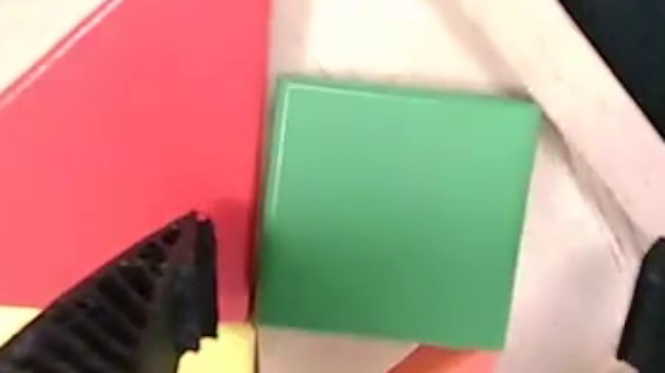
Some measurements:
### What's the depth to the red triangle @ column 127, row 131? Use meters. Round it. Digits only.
0.12

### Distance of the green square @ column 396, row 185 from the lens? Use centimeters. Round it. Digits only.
12

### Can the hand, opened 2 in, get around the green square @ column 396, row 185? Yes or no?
Yes

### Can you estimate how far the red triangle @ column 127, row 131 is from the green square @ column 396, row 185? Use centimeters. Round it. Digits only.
4

